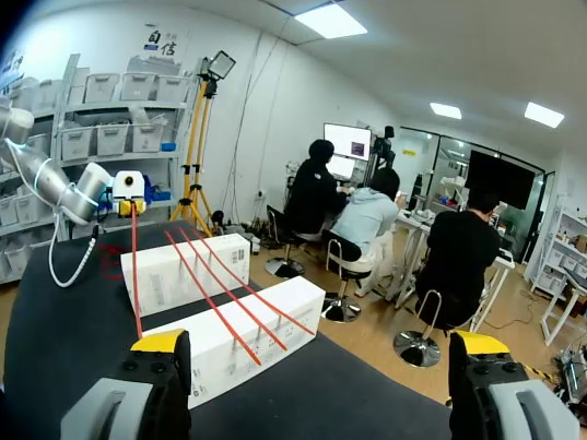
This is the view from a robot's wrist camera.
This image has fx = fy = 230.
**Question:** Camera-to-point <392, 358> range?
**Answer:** 3.9 ft

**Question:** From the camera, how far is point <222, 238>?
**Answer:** 1.6 ft

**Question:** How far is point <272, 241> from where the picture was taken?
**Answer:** 8.8 ft

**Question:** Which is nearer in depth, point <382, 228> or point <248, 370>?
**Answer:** Point <248, 370>

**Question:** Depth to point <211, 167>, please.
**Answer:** 8.3 ft

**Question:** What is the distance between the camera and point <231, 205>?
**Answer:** 9.5 ft

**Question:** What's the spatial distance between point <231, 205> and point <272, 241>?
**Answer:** 2.4 ft

